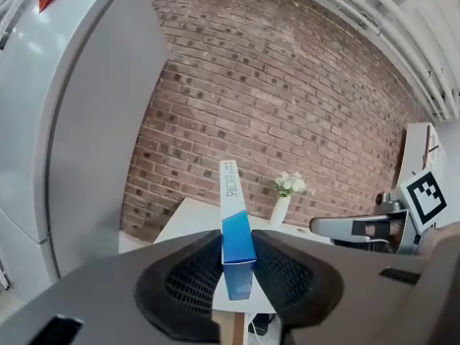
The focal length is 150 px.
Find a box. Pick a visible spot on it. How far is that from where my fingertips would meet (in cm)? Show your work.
Where the fingertips would meet: pixel (248, 228), depth ~ 11.0 cm
Box: pixel (235, 240), depth ~ 10.3 cm
Ahead = object depth - fingertip depth = 10.3 - 11.0 = -0.7 cm
Right of the fingertips ~ -1.0 cm
Down from the fingertips ~ 0.7 cm
Straight-line distance = sqrt(ahead**2 + right**2 + down**2) = sqrt((-0.7)**2 + (-1.0)**2 + 0.7**2) = 1.4 cm
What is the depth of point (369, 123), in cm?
99.4
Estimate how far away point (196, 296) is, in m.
0.067
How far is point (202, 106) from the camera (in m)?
0.803
